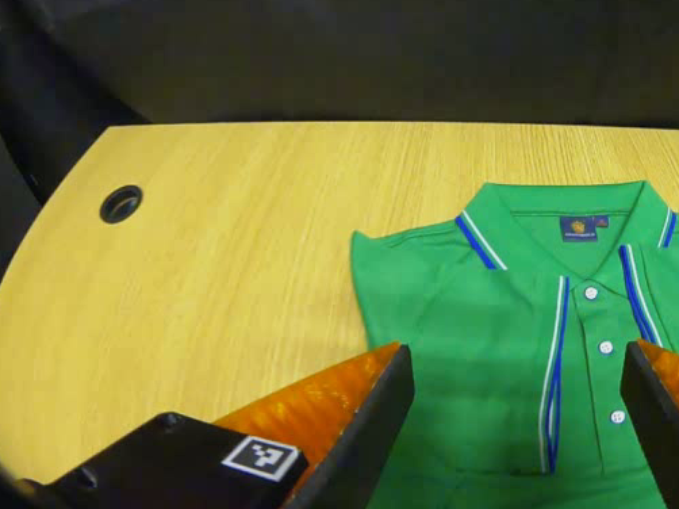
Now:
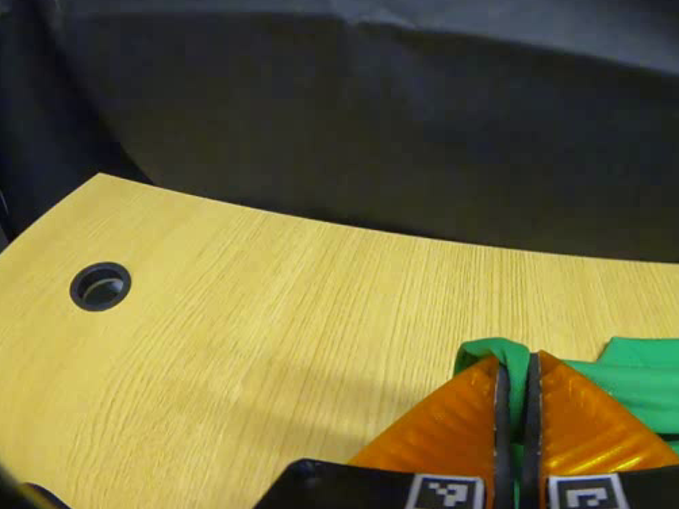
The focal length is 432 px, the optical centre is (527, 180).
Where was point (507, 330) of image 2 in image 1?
[405, 185]
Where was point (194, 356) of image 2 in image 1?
[188, 232]
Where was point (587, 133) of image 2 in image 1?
[456, 24]
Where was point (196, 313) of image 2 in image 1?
[190, 204]
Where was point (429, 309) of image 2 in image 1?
[350, 172]
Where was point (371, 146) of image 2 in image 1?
[299, 60]
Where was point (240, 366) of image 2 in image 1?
[219, 231]
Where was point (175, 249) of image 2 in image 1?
[172, 165]
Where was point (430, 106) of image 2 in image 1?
[334, 23]
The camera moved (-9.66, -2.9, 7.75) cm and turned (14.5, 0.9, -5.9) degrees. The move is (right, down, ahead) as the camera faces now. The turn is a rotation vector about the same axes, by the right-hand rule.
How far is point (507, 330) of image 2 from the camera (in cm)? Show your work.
In image 1: (405, 185)
Lens distortion: too large to triangulate
Depth by eye ≈ 25.7 cm
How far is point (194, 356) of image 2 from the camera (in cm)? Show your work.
In image 1: (188, 232)
Lens distortion: too large to triangulate
Depth by eye ≈ 17.4 cm
